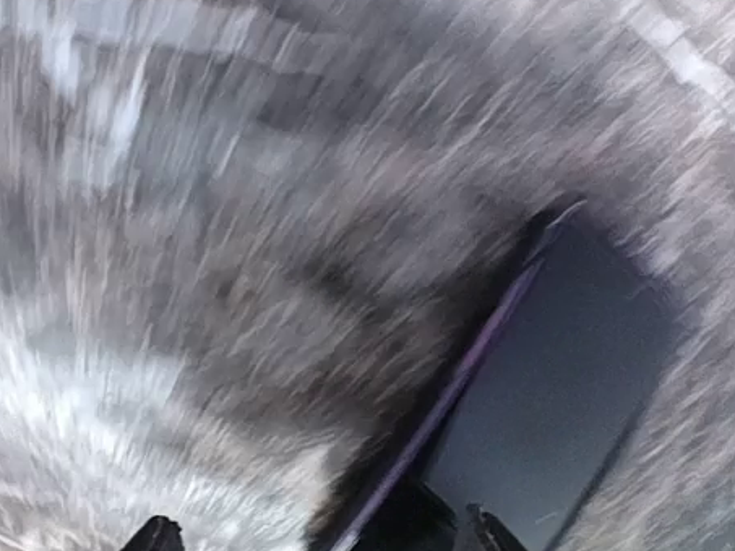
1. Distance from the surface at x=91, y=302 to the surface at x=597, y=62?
about 19.3 centimetres
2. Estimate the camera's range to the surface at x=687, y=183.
about 20.0 centimetres
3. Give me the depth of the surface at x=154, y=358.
about 15.0 centimetres
